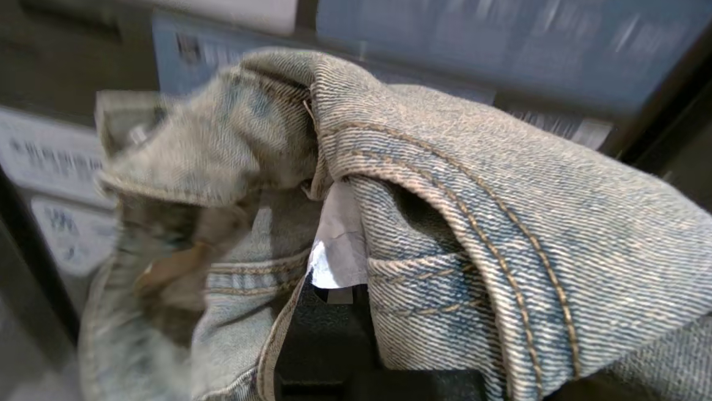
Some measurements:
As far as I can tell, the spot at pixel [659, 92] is 33 centimeters from the camera.
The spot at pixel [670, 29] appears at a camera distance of 29 centimeters.
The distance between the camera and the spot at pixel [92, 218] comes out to 47 centimeters.
